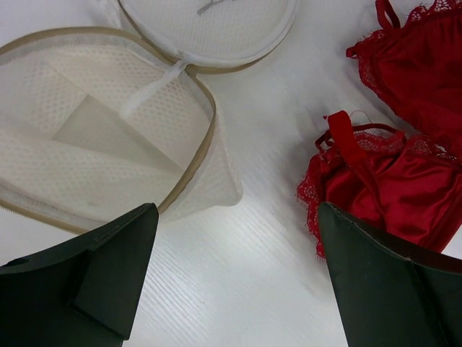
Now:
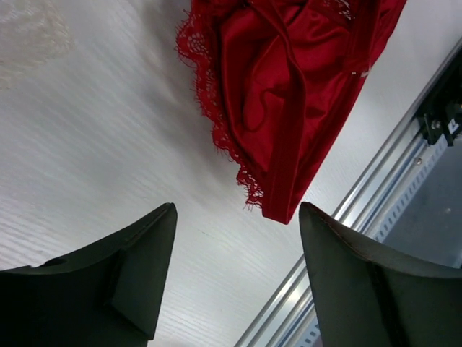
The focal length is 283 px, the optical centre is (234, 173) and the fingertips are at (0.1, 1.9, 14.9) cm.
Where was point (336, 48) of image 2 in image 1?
[436, 181]
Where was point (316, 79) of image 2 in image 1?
[416, 204]
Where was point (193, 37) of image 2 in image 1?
[308, 188]
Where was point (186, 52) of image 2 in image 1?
[303, 196]
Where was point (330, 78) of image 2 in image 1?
[430, 204]
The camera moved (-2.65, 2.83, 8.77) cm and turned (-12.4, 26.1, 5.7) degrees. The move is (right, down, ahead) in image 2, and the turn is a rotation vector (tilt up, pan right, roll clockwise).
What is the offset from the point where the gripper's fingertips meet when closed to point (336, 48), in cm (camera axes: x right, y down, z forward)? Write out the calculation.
Match in image 1: (436, 181)
Lens distortion: small
With the camera's turn undone = (436, 181) rotated by (12.4, -26.1, -5.7) degrees = (280, 111)
Parallax in y = 111 - 48 = 63 px
Pixels from centre = 111 - 173 = -62 px
Depth = (focal length * move down - pixels from centre * move ahead) / parallax = (283 * 2.83 - (-62) * 8.77) / 63 = (800.89 - (-543.74)) / 63 = 1344.63 / 63 = 21.3 cm
Right of the camera: about 7.8 cm
Down from the camera: about -9.5 cm
Offset = (right, down, depth) - fingertips = (7.8, -9.5, 21.3) - (0.1, 1.9, 14.9) = (7.7, -11.4, 6.4) cm
Would the fingertips close on that exact spot? no
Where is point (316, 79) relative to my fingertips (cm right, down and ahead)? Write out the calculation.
Match in image 1: (416, 204)
Lens distortion: small
With the camera's turn undone = (416, 204) rotated by (12.4, -26.1, -5.7) degrees = (266, 132)
Parallax in y = 132 - 79 = 53 px
Pixels from centre = 132 - 173 = -41 px
Depth = (focal length * move down - pixels from centre * move ahead) / parallax = (283 * 2.83 - (-41) * 8.77) / 53 = (800.89 - (-359.57)) / 53 = 1160.46 / 53 = 21.9 cm
Right of the camera = (x - centre x) * depth / focal length = (316 - 234) * 21.9 / 283 = 6.3 cm
Down from the camera = (y - centre y) * depth / focal length = (79 - 173) * 21.9 / 283 = -7.3 cm
Offset = (right, down, depth) - fingertips = (6.3, -7.3, 21.9) - (0.1, 1.9, 14.9) = (6.2, -9.2, 7.0) cm
Would the fingertips close on that exact spot? no
